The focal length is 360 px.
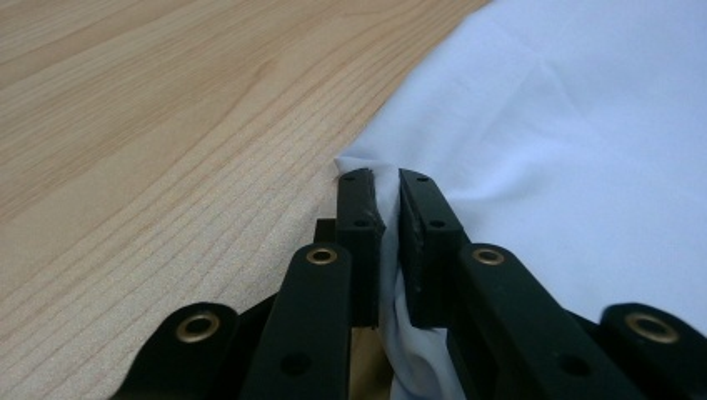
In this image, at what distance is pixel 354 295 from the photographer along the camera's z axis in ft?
0.264

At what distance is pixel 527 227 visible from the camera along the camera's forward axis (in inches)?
4.00

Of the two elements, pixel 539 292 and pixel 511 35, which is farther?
pixel 511 35

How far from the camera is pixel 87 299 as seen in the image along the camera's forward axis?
0.097 metres

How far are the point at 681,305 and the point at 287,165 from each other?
117 mm

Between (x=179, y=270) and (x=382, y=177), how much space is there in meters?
0.063

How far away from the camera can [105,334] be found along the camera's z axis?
93mm

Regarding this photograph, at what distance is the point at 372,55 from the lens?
0.152m

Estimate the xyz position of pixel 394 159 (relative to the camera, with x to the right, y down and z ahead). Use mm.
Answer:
(12, -11, 103)

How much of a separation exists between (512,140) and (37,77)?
0.173m

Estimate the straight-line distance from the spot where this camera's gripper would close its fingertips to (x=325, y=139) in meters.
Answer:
0.038

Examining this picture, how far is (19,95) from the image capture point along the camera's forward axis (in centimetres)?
12.9

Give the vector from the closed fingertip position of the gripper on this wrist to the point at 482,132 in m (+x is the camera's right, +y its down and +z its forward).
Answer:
(0.032, -0.028, 0.004)

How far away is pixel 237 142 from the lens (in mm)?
125

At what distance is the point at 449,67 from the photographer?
0.374 ft

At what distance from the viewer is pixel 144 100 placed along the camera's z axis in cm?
13.2

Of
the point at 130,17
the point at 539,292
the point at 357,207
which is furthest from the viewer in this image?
the point at 130,17

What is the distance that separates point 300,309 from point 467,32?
11.0 centimetres

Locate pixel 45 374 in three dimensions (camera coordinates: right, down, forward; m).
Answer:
(-0.075, 0.043, 0.088)

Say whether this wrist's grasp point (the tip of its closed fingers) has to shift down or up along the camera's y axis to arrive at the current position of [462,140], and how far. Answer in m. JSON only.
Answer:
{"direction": "up", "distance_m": 0.025}

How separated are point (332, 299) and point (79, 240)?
0.289 ft

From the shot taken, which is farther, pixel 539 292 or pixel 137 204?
pixel 137 204

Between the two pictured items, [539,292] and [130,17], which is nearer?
[539,292]

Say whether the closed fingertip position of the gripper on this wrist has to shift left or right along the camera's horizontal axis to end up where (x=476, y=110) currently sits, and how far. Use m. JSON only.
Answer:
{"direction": "right", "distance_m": 0.029}

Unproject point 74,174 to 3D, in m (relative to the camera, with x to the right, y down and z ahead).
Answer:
(-0.089, -0.008, 0.115)

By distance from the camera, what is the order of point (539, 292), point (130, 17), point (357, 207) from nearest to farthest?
1. point (539, 292)
2. point (357, 207)
3. point (130, 17)

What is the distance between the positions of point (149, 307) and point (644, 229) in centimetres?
14.1
